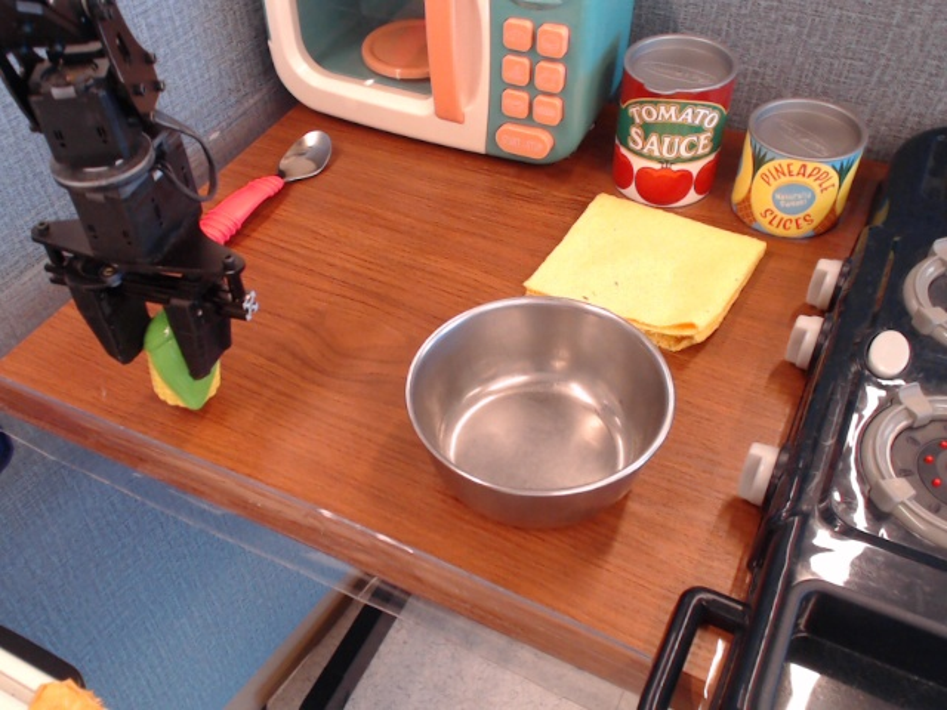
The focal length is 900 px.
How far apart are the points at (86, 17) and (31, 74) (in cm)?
5.6
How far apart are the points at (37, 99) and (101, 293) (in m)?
0.098
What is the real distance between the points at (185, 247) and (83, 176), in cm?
5.3
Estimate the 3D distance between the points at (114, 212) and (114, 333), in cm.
7.8
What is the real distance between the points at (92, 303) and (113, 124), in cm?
9.6
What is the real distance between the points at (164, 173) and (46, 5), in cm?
10.6
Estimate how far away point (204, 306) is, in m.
0.390
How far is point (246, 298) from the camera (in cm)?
39.0
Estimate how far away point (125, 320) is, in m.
0.424
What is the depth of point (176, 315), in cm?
38.9
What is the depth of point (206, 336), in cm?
39.6
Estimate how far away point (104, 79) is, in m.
0.331
